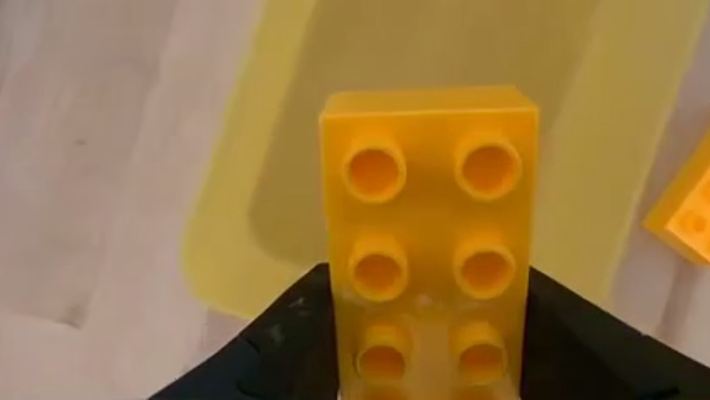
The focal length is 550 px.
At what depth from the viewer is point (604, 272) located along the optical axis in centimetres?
22.7

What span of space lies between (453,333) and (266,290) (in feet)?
0.48

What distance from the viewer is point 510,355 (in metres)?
0.09

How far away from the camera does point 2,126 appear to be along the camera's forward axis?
214mm

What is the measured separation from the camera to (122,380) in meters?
0.22

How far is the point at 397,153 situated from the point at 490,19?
0.17 metres

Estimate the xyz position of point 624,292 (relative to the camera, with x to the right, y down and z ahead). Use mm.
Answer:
(114, 39, 228)

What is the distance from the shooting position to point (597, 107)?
0.22m

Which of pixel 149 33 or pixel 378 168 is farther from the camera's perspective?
pixel 149 33

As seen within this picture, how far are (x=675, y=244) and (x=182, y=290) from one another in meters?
0.20

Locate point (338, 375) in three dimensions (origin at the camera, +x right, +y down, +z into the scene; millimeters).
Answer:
(-3, 29, 90)

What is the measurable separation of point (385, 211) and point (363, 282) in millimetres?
11

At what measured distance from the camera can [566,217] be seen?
0.23 m

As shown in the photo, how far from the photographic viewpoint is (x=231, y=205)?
0.719 feet

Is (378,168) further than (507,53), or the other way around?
(507,53)

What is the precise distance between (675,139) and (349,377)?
0.652 ft

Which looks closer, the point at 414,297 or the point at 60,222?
the point at 414,297

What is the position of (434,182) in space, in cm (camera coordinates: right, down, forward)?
(1.1, -0.2, 7.6)

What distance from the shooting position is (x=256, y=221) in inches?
8.67

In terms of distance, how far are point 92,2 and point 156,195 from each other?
0.08 m

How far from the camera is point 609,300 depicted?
0.749 feet
